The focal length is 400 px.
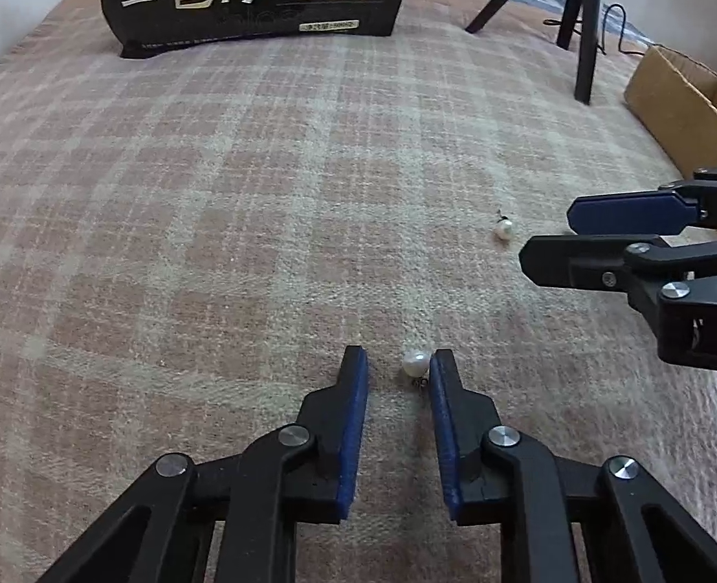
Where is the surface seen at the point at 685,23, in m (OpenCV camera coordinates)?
(1.502, -1.221, 1.046)

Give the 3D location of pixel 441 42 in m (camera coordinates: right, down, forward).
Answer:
(0.065, -0.203, 0.276)

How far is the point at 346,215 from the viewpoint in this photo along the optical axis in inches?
6.40

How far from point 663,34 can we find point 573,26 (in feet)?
5.609

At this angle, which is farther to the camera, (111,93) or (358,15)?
(358,15)

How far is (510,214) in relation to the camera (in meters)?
0.170

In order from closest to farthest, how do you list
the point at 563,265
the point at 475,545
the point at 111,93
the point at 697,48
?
the point at 475,545 → the point at 563,265 → the point at 111,93 → the point at 697,48

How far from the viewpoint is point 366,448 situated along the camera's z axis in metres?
0.114

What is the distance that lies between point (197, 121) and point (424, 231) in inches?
5.39

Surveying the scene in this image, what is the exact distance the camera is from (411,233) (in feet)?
0.522

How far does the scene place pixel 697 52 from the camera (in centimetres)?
114.2

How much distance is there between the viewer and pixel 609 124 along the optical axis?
0.237 metres

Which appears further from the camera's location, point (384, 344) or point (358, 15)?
point (358, 15)

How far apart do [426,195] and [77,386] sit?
0.533ft

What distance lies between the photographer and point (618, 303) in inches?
5.83

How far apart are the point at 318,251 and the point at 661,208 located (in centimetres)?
13.9

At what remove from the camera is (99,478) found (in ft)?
0.323

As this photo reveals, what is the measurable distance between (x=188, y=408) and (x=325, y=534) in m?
0.057

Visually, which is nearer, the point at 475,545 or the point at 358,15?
the point at 475,545

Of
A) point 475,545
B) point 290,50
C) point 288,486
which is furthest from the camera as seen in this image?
point 290,50

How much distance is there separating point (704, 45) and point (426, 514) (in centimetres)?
229.6

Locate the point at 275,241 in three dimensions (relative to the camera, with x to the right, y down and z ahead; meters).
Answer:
(-0.032, -0.019, 0.152)

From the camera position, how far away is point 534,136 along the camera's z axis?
0.210m
